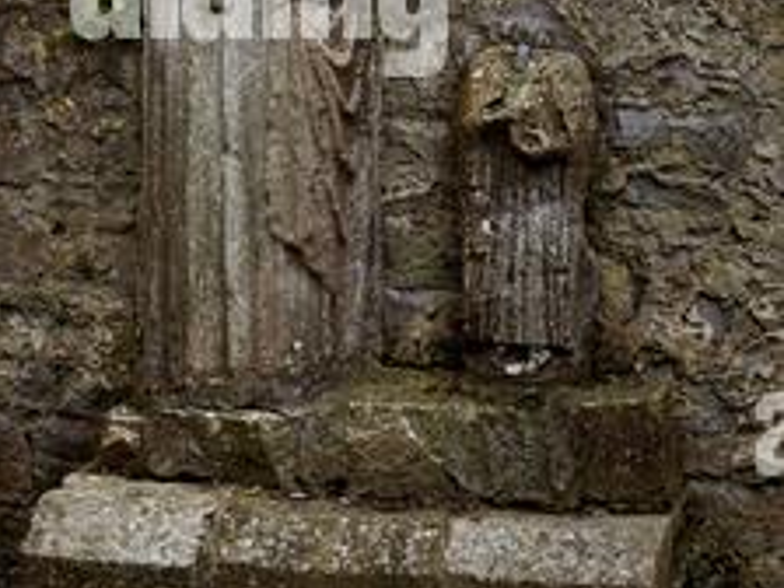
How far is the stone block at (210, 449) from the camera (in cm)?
773.8
